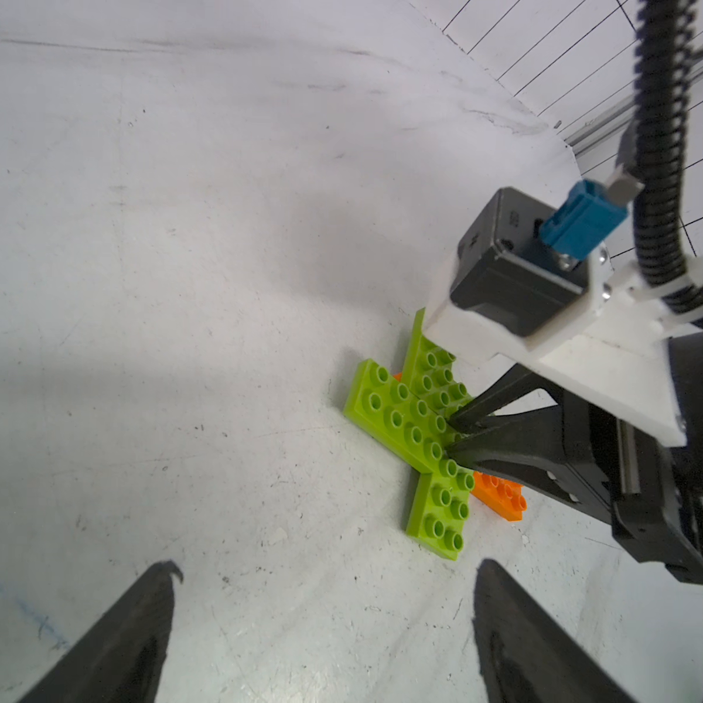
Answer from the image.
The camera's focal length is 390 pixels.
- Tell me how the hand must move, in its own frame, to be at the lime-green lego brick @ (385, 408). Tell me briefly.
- Go 4.3 cm right, 3.0 cm down and 10.9 cm forward.
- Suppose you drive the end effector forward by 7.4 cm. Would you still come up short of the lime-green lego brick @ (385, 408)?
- yes
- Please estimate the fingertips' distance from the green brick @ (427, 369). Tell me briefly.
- Distance is 16.7 cm.
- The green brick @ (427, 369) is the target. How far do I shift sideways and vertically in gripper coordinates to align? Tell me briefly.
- Move the gripper 7.5 cm right and 2.9 cm down.
